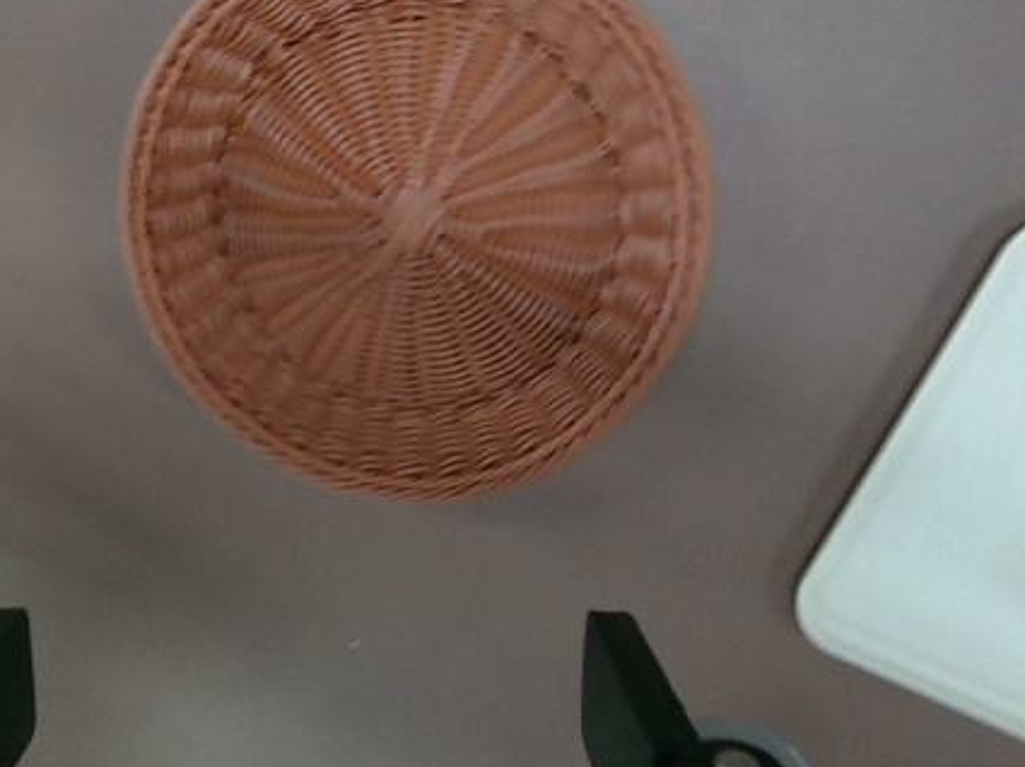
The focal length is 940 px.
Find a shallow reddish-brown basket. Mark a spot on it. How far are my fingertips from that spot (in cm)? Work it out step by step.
Where the fingertips would meet: pixel (315, 623), depth ≈ 16.3 cm
Shallow reddish-brown basket: pixel (418, 189), depth ≈ 50.0 cm
Forward = object depth - fingertip depth = 50.0 - 16.3 = 33.7 cm
Right of the fingertips ≈ 3.0 cm
Down from the fingertips ≈ -12.4 cm
Distance = sqrt(forward^2 + right^2 + down^2) = sqrt(33.7^2 + 3.0^2 + (-12.4)^2) = 36.0 cm
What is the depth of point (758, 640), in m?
0.534
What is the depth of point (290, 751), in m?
0.609
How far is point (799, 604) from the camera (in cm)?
51.5
